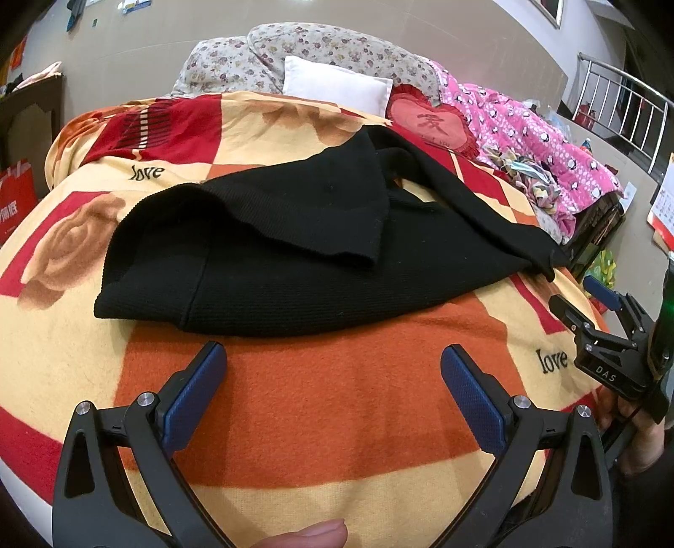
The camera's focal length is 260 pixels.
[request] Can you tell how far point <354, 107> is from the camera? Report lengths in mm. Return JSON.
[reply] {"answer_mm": 742}
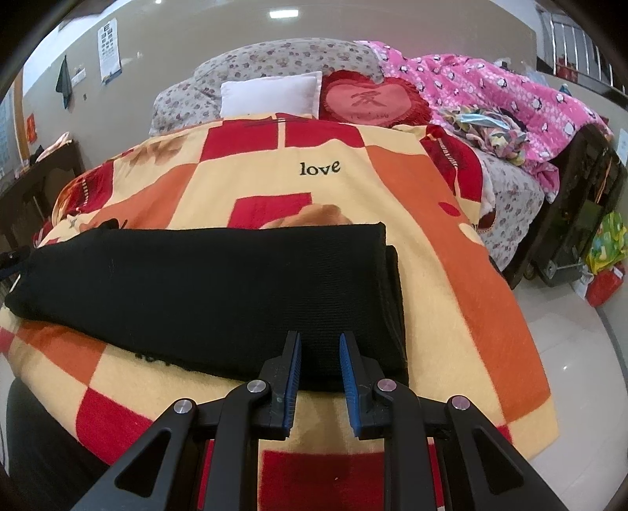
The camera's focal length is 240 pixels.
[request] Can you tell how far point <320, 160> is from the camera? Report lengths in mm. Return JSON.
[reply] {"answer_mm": 290}
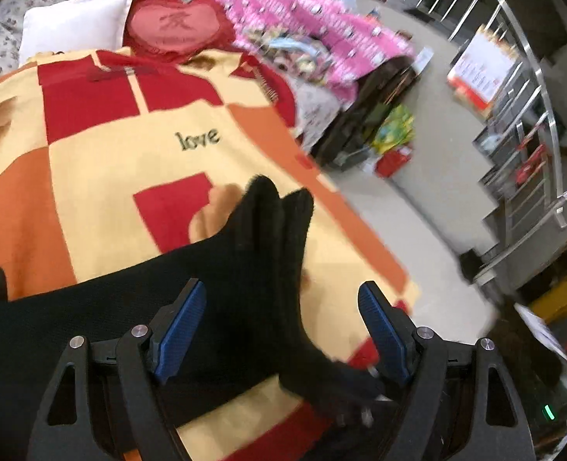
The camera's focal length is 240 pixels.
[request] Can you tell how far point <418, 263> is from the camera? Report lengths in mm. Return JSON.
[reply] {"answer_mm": 1393}
